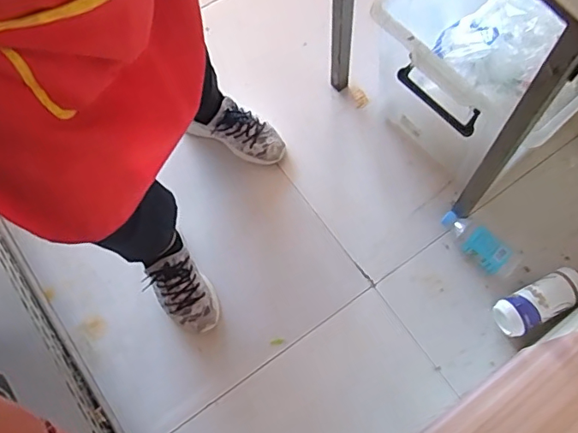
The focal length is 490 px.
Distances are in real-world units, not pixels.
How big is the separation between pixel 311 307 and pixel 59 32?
27.64 inches

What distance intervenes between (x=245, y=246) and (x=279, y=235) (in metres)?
0.08

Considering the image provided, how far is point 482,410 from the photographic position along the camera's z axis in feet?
2.95

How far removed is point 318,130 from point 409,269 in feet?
1.41

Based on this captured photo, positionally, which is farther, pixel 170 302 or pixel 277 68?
pixel 277 68

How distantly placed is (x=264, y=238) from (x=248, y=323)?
0.624ft

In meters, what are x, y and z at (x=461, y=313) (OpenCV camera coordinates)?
(0.360, 0.202, 0.982)

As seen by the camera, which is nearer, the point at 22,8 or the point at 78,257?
the point at 22,8

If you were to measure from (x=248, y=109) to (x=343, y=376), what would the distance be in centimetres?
62.3

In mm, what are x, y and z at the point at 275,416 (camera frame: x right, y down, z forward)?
(-27, 399, 959)

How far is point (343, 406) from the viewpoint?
94.8cm

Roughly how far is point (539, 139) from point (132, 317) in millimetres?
858

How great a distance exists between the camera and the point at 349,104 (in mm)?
1216

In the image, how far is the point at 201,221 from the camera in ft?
3.67

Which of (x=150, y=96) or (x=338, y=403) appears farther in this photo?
(x=338, y=403)

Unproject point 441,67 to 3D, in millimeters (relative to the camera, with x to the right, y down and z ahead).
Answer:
(265, -258, 852)

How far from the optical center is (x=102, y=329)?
1050mm

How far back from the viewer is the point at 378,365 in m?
0.97

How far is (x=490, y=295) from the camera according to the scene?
0.98m

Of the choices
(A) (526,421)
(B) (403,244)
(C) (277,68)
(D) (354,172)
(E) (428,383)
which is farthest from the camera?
(C) (277,68)

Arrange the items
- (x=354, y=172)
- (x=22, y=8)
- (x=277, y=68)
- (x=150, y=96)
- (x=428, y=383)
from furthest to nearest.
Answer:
(x=277, y=68)
(x=354, y=172)
(x=428, y=383)
(x=150, y=96)
(x=22, y=8)

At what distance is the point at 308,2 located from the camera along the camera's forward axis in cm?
127.4

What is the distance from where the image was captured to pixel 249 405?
3.199 feet
